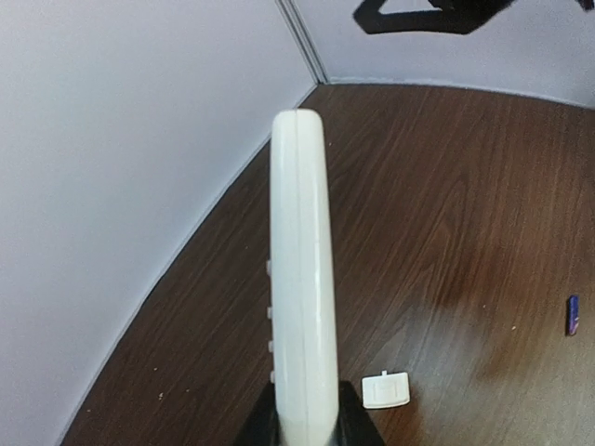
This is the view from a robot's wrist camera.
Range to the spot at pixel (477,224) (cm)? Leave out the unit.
35.6
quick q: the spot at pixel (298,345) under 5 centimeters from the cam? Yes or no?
no
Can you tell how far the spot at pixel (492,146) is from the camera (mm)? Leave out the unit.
411
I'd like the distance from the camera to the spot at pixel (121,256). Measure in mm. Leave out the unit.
509
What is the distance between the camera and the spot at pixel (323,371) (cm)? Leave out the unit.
7.3
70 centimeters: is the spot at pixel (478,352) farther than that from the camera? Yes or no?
no
